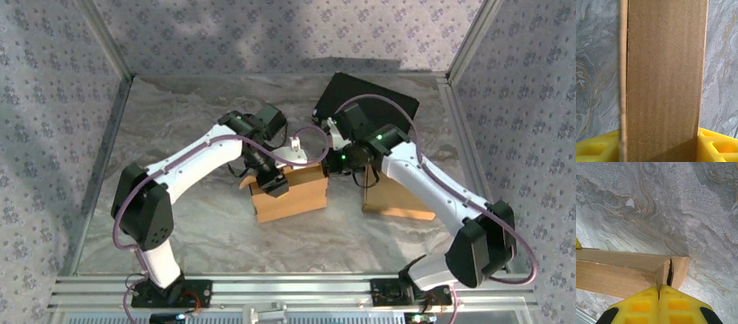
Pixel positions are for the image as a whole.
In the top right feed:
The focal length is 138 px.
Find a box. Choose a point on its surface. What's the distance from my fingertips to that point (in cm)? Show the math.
Where the fingertips would meet: pixel (659, 135), depth ~ 9.3 cm
Box: pixel (663, 84), depth ~ 6.5 cm
Ahead = object depth - fingertip depth = 6.5 - 9.3 = -2.8 cm
Right of the fingertips ~ 0.1 cm
Down from the fingertips ~ -3.5 cm
Straight-line distance = sqrt(ahead**2 + right**2 + down**2) = sqrt((-2.8)**2 + 0.1**2 + (-3.5)**2) = 4.5 cm
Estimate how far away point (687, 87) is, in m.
0.066
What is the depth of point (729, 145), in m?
0.069
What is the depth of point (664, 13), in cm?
6.3
